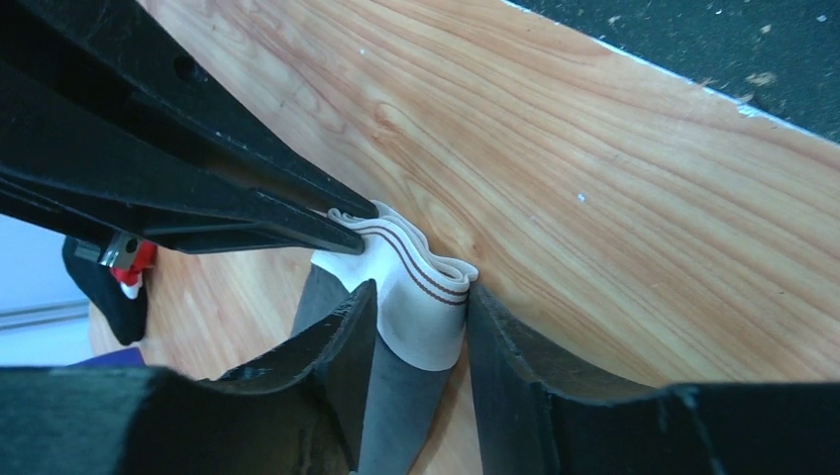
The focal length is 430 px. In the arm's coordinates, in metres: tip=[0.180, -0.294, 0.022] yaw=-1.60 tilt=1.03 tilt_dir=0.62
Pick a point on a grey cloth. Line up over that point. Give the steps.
Grey cloth: at (403, 388)
Going straight down, the gripper lands at: (423, 291)
Gap right in the picture ≈ -0.010 m
Gap up in the picture ≈ -0.040 m
Picture right, in the arm's axes = (cos(yaw), sin(yaw)) = (cos(-1.60), sin(-1.60)) = (-0.029, -1.000)
Picture up, in the arm's axes = (-sin(yaw), cos(yaw)) = (1.000, -0.029)
Move = gap right × picture right + gap up × picture up = -0.010 × (-0.029, -1.000) + (-0.040) × (1.000, -0.029) = (-0.040, 0.011) m
Target = tip + move = (0.180, -0.294) + (-0.040, 0.011) = (0.140, -0.283) m
Length of the move = √((-0.040)² + 0.011²) = 0.041 m
Lined up to begin with (within 0.02 m)? 0.041 ≥ 0.02, so no
